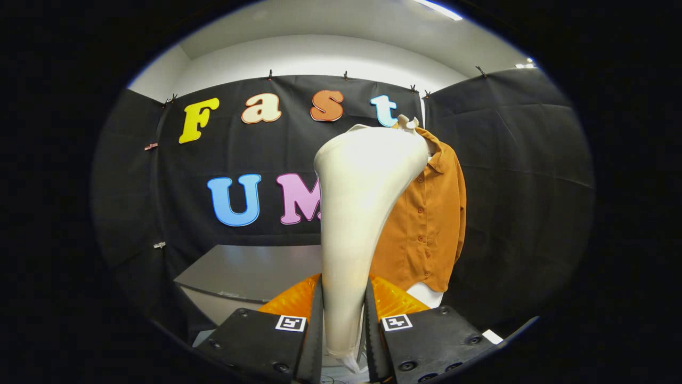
<question>Let me know the depth of the surface at (x=462, y=268).
Options: 0.813 m | 1.677 m</question>
<answer>0.813 m</answer>
<question>So is the surface at (x=486, y=253) further from the camera than 0.4 m, would you say?
Options: No | Yes</question>
<answer>Yes</answer>
<question>Let me know the depth of the surface at (x=230, y=173).
Options: 0.814 m | 0.383 m | 1.733 m</question>
<answer>0.814 m</answer>
<question>Less than 0.5 m from the camera: is that where the surface at (x=267, y=183) is?
Options: Yes | No</question>
<answer>No</answer>
